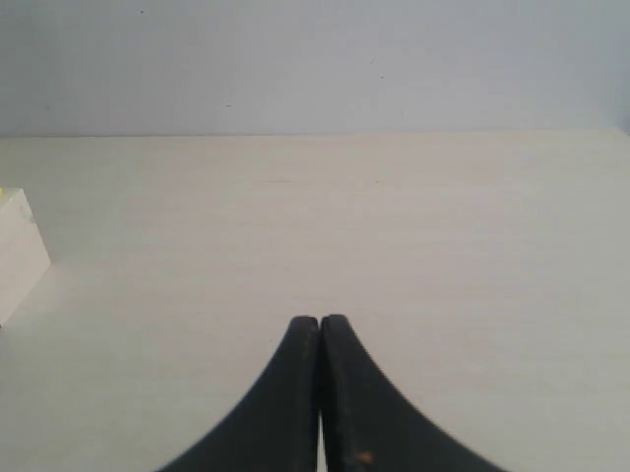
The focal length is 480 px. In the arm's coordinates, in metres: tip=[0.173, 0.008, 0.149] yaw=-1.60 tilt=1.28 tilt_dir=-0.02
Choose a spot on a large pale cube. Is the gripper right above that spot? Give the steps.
Large pale cube: at (20, 251)
Where the gripper would land: below the picture
Gap right in the picture ≈ -0.242 m
Gap up in the picture ≈ 0.229 m
Picture right, in the arm's axes = (cos(yaw), sin(yaw)) = (cos(-1.60), sin(-1.60)) = (-0.029, -1.000)
Picture up, in the arm's axes = (-sin(yaw), cos(yaw)) = (1.000, -0.029)
Move = gap right × picture right + gap up × picture up = -0.242 × (-0.029, -1.000) + 0.229 × (1.000, -0.029) = (0.236, 0.235) m
New position = tip + move = (0.173, 0.008) + (0.236, 0.235) = (0.409, 0.243) m
Length of the move = √(0.236² + 0.235²) = 0.333 m
Lined up (within 0.02 m)? 0.333 ≥ 0.02, so no
